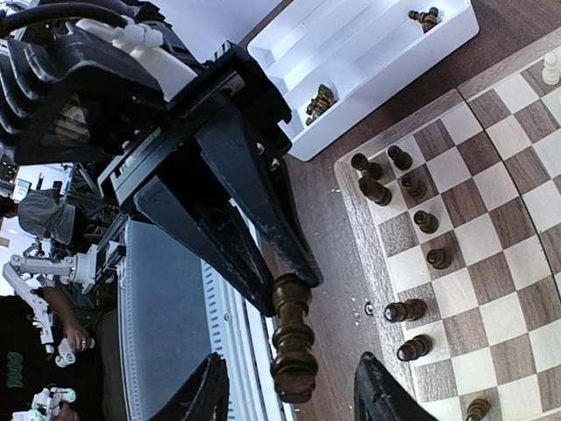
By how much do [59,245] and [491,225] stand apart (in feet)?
9.66

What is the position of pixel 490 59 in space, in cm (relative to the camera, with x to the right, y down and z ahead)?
(20.3, -14.7, 22.1)

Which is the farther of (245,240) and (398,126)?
(398,126)

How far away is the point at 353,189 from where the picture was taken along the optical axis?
0.895 feet

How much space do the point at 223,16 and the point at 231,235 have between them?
64.9 centimetres

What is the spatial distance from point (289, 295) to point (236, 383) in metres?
0.30

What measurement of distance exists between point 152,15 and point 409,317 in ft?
0.97

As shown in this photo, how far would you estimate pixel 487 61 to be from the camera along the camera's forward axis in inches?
8.75

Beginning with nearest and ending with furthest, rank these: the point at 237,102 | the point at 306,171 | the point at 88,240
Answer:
1. the point at 237,102
2. the point at 306,171
3. the point at 88,240

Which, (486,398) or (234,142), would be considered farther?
(486,398)

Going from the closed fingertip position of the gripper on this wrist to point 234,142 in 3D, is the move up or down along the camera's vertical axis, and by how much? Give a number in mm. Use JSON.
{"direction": "up", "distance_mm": 80}

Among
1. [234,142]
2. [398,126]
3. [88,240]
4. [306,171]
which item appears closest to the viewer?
[234,142]

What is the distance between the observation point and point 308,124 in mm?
343

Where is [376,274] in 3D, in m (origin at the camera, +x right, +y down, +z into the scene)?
(0.076, 0.055, 0.235)

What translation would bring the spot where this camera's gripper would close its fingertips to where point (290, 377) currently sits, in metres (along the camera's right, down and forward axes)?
(0.000, 0.000, -0.006)

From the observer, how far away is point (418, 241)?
217 mm

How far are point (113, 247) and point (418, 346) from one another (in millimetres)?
861

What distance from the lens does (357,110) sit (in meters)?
0.30

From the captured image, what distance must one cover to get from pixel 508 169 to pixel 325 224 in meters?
0.19

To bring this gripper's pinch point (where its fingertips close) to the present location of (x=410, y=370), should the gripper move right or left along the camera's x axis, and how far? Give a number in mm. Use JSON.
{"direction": "right", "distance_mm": 95}

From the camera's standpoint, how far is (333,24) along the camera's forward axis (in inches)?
14.52

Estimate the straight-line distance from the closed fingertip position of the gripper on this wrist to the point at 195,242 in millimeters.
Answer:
62

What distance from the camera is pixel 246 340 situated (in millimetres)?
348

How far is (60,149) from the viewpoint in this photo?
7.0 centimetres

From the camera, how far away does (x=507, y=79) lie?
185 millimetres

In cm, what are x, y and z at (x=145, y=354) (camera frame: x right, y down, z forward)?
(-29.1, 30.6, 52.6)

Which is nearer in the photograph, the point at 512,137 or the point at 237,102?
the point at 237,102
